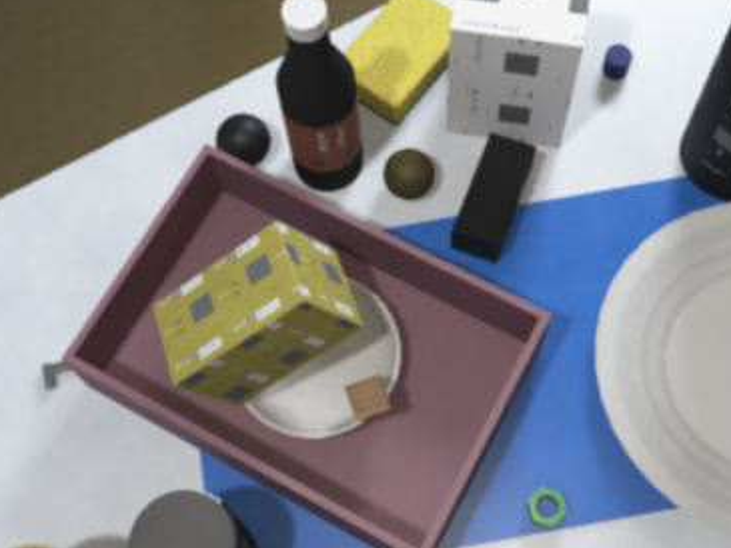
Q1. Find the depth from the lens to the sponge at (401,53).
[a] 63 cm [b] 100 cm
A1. [b] 100 cm

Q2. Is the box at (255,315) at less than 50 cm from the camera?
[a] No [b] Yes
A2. [a] No

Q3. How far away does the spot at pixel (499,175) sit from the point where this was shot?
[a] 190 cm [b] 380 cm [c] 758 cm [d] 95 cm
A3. [d] 95 cm

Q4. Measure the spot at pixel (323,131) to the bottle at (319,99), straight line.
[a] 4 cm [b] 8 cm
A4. [a] 4 cm

